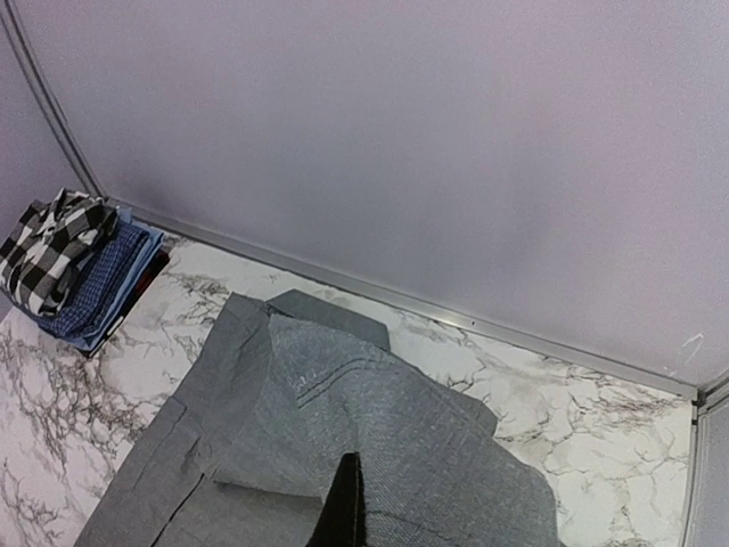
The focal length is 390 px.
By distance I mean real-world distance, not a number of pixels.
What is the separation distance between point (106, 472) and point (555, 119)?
0.61 m

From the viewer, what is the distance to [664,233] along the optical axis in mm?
284

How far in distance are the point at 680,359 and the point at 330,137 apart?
509mm

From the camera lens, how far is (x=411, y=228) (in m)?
0.43

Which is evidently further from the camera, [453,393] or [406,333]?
[406,333]

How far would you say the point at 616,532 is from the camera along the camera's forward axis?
0.29m

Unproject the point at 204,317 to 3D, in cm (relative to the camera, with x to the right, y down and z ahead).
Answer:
(-21.2, 6.6, 52.2)

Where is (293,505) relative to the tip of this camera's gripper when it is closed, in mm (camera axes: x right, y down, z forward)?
(-66, 193, 263)

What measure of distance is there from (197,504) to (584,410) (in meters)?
0.46

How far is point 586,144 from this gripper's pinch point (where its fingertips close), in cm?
30.0

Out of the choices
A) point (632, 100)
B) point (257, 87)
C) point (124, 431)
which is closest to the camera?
point (632, 100)

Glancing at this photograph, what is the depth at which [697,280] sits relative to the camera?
11.61 inches

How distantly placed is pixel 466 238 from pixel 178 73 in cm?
39.0

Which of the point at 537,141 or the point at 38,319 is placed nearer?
the point at 537,141

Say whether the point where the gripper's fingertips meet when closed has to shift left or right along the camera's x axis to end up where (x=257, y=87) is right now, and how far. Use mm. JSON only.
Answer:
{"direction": "left", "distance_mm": 103}

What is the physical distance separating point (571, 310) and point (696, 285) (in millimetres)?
153

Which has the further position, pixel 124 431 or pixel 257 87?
pixel 124 431

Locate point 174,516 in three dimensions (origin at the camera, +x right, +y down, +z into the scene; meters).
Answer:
(-0.199, 0.272, 0.343)

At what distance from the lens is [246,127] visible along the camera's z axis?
42.2 centimetres

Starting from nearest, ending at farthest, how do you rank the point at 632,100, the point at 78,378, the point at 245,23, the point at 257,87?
the point at 632,100, the point at 245,23, the point at 257,87, the point at 78,378

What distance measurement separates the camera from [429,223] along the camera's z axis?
415 mm

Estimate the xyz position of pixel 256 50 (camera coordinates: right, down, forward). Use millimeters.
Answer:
(-97, -217, 338)

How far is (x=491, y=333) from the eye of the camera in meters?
0.47

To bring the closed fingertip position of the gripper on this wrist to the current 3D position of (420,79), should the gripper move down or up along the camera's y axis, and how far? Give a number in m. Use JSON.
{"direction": "up", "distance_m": 0.211}

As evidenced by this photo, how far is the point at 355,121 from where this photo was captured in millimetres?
358

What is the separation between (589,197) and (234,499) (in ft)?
1.53

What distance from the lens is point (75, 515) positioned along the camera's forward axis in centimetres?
33.6
